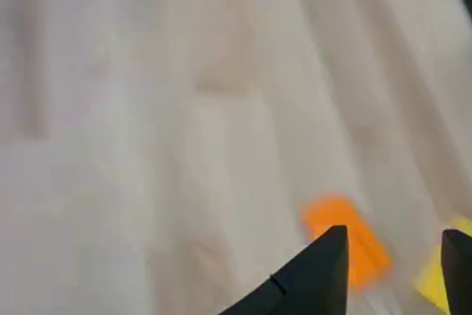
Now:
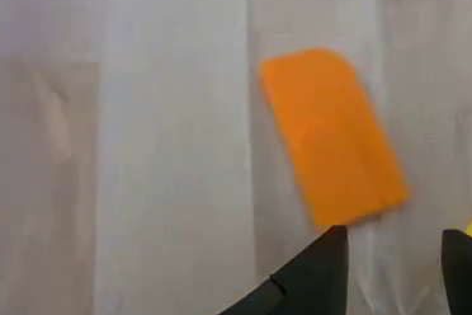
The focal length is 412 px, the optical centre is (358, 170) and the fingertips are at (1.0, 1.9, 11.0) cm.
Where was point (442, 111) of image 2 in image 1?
[400, 211]
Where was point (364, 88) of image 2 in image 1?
[357, 211]
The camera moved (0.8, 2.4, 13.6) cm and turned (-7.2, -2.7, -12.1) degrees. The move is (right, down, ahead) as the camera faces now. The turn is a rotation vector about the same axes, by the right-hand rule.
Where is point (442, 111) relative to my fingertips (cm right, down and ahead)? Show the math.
In image 1: (400, 211)
Lens distortion: small
Without the rotation = (400, 211) rotated by (7.2, 2.7, 12.1) degrees = (415, 169)
Disparity in y = 169 − 111 = 58 px
Pixels from centre = 169 − 170 = -1 px
Depth = (focal length × move down − pixels from centre × move ahead) / disparity = (412 × 2.4 − (-1) × 13.6) / 58 = (988.8 − (-13.6)) / 58 = 1002.4 / 58 = 17.3 cm
Right of the camera = (x − centre x) × depth / focal length = (442 − 358) × 17.3 / 412 = 3.5 cm
Down from the camera = (y − centre y) × depth / focal length = (111 − 170) × 17.3 / 412 = -2.5 cm
From the fingertips = (right, down, depth) − fingertips = (3.5, -2.5, 17.3) − (1.0, 1.9, 11.0) = (2.5, -4.4, 6.3) cm
Between the fingers? no
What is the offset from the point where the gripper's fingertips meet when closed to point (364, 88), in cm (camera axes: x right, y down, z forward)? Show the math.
In image 1: (357, 211)
Lens distortion: small
Without the rotation = (357, 211) rotated by (7.2, 2.7, 12.1) degrees = (373, 160)
Disparity in y = 160 − 88 = 72 px
Pixels from centre = 160 − 170 = -10 px
Depth = (focal length × move down − pixels from centre × move ahead) / disparity = (412 × 2.4 − (-10) × 13.6) / 72 = (988.8 − (-136)) / 72 = 1124.8 / 72 = 15.6 cm
Right of the camera = (x − centre x) × depth / focal length = (364 − 358) × 15.6 / 412 = 0.2 cm
Down from the camera = (y − centre y) × depth / focal length = (88 − 170) × 15.6 / 412 = -3.1 cm
From the fingertips = (right, down, depth) − fingertips = (0.2, -3.1, 15.6) − (1.0, 1.9, 11.0) = (-0.8, -5.0, 4.6) cm
Between the fingers? no
